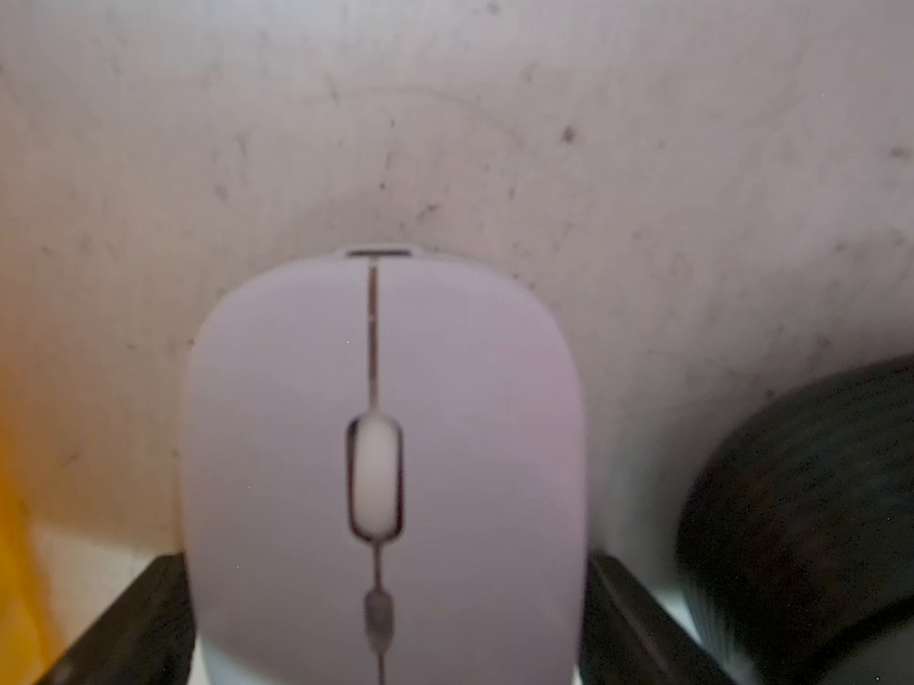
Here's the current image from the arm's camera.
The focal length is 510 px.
What distance separates the white mouse near (386, 482) from the camera?
2.7 inches.
In the wrist cam, what up/down offset separates the end effector's pointing axis from the white mouse near (386, 482)?
Up: 1.4 inches.
